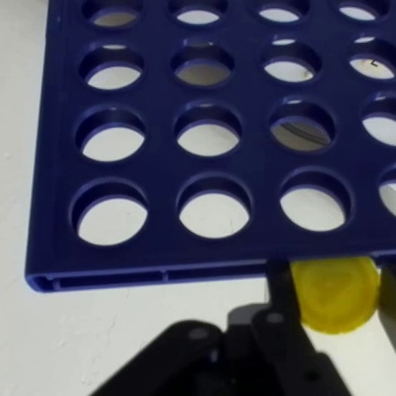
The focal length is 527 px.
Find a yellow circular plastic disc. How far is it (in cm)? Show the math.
Location: (335, 298)
Edges: (334, 259), (339, 334)
Apparent size = sqrt((339 - 334)**2 + (334 - 259)**2) = 75 px
Physical size ~ 2.3 cm
Depth = focal length * physical size / apparent size = 527 * 2.3 / 75 = 16.2 cm
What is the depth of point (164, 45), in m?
0.20
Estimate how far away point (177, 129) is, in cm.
18.6
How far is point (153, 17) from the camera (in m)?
0.20
